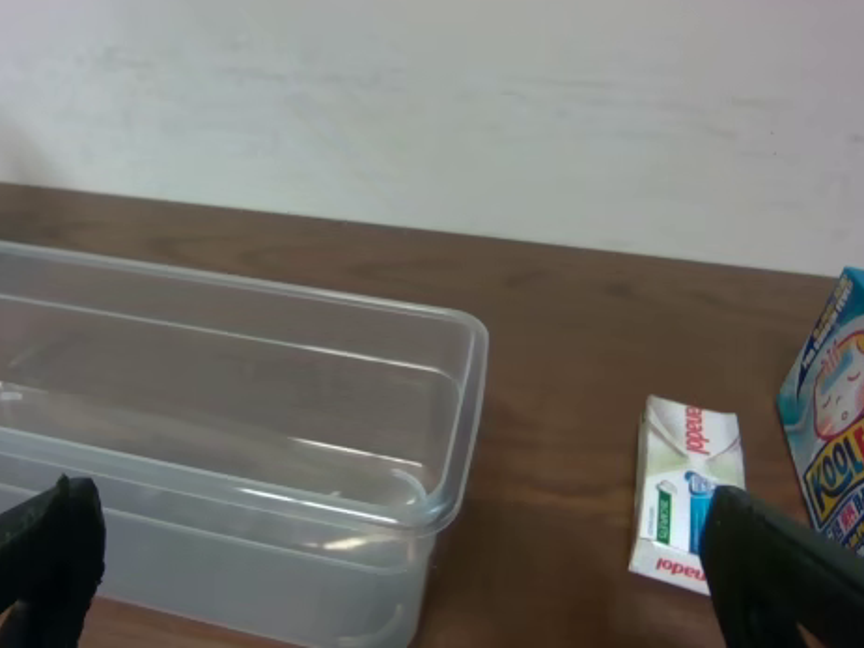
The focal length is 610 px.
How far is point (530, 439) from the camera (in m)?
0.363
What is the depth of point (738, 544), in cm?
8.6
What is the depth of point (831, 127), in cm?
51.4
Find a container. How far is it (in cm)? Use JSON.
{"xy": [260, 406], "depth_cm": 34.8}
